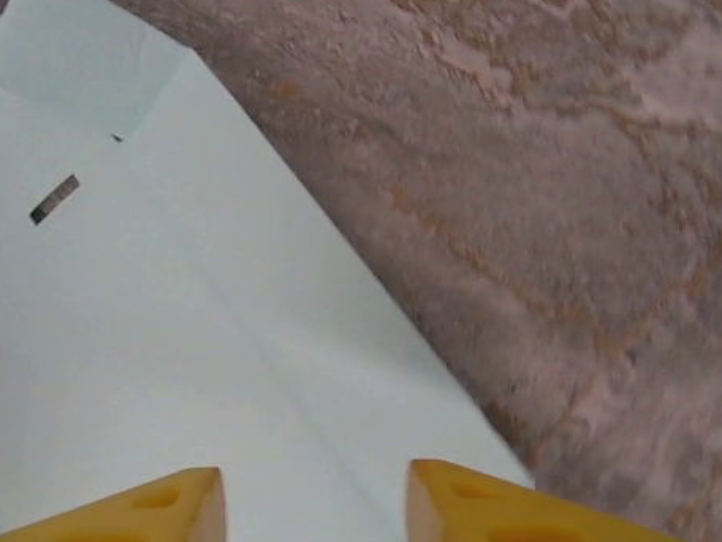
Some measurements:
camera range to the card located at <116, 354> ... 7.3 in
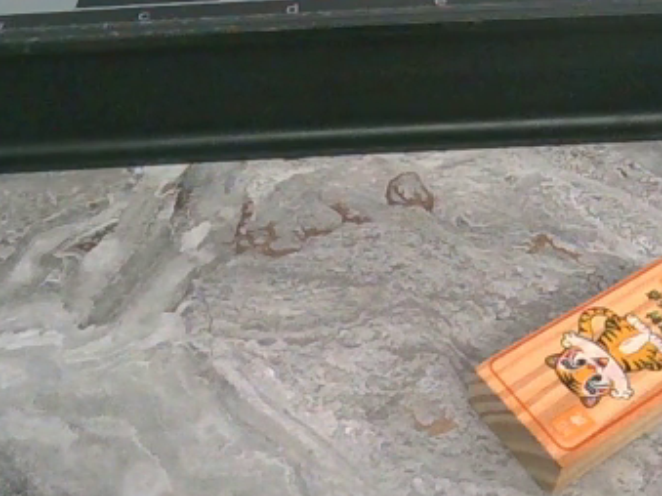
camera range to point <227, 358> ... 7.4 in
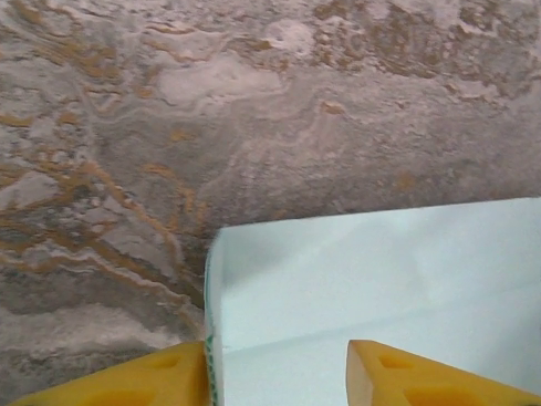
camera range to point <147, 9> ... 5.0 in
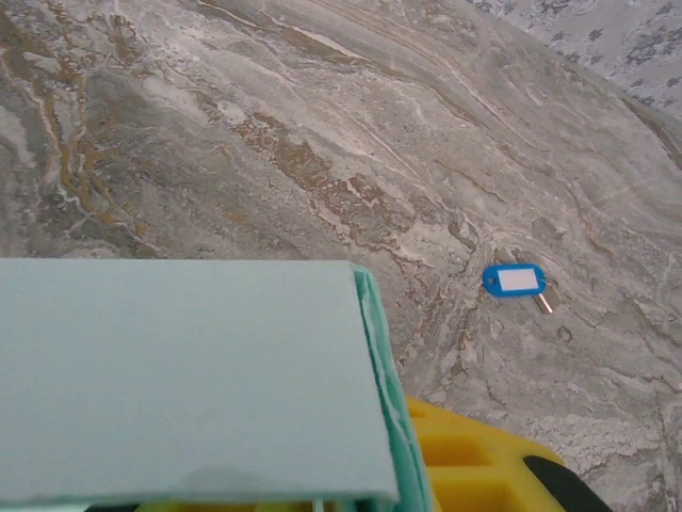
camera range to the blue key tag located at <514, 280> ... 11.1 in
